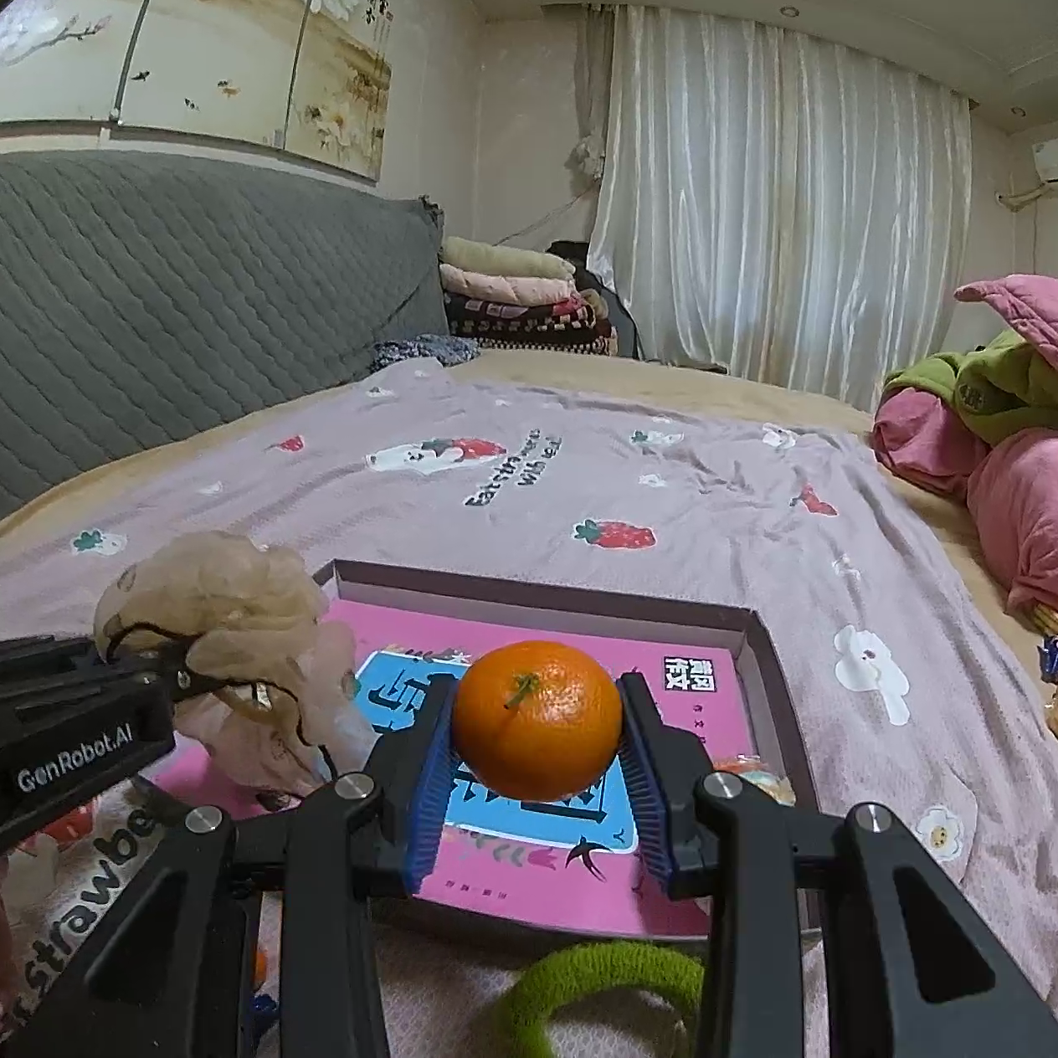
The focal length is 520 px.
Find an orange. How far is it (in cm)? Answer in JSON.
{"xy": [534, 708], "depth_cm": 9.6}
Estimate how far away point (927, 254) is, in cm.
187.0
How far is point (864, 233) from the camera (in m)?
1.942
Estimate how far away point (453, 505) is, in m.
0.510
